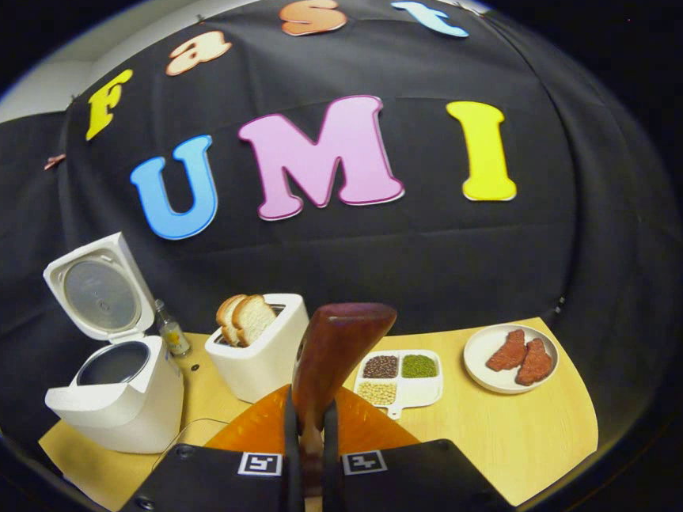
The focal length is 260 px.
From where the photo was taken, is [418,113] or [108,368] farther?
[418,113]

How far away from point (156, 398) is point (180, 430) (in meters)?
0.119

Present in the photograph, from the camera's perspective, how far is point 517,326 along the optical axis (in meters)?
0.428

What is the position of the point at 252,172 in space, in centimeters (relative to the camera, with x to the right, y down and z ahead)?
(-22.1, -24.6, 59.3)

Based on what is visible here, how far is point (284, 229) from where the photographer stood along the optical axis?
63.0 centimetres

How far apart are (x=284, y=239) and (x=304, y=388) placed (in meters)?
0.574

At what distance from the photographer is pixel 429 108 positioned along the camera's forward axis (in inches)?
19.03

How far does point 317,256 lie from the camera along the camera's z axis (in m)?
0.640

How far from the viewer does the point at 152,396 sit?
0.254m

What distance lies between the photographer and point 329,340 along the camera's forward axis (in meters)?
0.082

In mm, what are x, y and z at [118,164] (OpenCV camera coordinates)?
(-742, -383, 567)

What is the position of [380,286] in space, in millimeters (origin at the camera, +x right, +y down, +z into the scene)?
(100, 88, 641)

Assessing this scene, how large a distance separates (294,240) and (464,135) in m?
0.521

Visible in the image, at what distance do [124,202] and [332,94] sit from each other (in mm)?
753

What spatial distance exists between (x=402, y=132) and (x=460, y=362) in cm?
56.3

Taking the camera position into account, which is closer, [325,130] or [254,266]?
[325,130]

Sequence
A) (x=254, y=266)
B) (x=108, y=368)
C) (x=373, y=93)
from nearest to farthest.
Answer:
(x=108, y=368)
(x=373, y=93)
(x=254, y=266)

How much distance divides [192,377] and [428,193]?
2.452 ft

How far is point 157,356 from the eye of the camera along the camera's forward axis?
338mm

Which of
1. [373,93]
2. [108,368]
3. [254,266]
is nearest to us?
[108,368]

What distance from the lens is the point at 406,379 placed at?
0.397 m

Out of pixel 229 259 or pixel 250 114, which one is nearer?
pixel 250 114

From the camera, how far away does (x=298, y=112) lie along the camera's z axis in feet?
1.731
